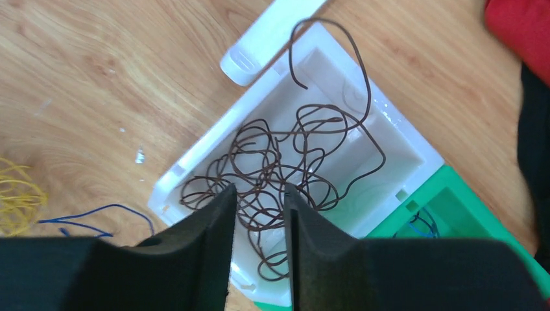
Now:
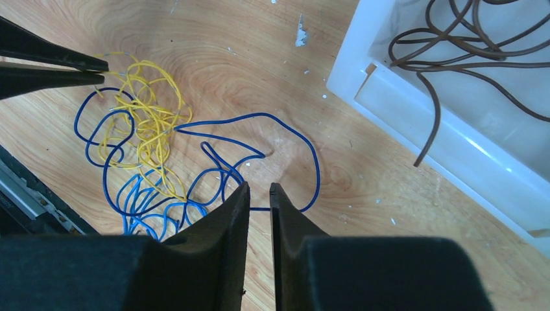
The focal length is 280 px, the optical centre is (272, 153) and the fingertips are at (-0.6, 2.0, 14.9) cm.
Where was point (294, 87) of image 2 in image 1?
[132, 188]
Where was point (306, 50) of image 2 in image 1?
[142, 166]
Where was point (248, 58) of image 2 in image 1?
[101, 163]
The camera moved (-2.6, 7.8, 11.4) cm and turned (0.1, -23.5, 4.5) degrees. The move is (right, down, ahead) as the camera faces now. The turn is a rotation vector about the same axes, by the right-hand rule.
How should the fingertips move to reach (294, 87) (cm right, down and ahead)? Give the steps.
Match in image 1: (132, 188)
Lens distortion: small
With the camera's turn undone = (132, 188) rotated by (-0.1, 23.5, -4.5) degrees = (260, 190)
Disparity in y = 190 - 87 = 103 px
Pixels from centre = 190 - 153 = 37 px
Depth = (focal length · move down - pixels from centre · move ahead) / disparity = (280 · 7.8 - 37 · 11.4) / 103 = (2184 - 421.8) / 103 = 1762.2 / 103 = 17.1 cm
Right of the camera = (x - centre x) · depth / focal length = (294 - 272) · 17.1 / 280 = 1.3 cm
Down from the camera = (y - centre y) · depth / focal length = (87 - 153) · 17.1 / 280 = -4.0 cm
Offset = (right, down, depth) - fingertips = (1.3, -4.0, 17.1) - (-0.6, 2.0, 14.9) = (1.9, -6.0, 2.2) cm
Would the fingertips close on that exact spot? no
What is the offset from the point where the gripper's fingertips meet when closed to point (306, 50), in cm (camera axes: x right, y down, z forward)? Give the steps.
Match in image 1: (142, 166)
Lens distortion: small
With the camera's turn undone = (142, 166) rotated by (-0.1, 23.5, -4.5) degrees = (266, 170)
Disparity in y = 170 - 50 = 120 px
Pixels from centre = 170 - 153 = 17 px
Depth = (focal length · move down - pixels from centre · move ahead) / disparity = (280 · 7.8 - 17 · 11.4) / 120 = (2184 - 193.8) / 120 = 1990.2 / 120 = 16.6 cm
Right of the camera = (x - centre x) · depth / focal length = (306 - 272) · 16.6 / 280 = 2.0 cm
Down from the camera = (y - centre y) · depth / focal length = (50 - 153) · 16.6 / 280 = -6.1 cm
Offset = (right, down, depth) - fingertips = (2.0, -6.1, 16.6) - (-0.6, 2.0, 14.9) = (2.6, -8.1, 1.7) cm
Would the fingertips close on that exact spot? no
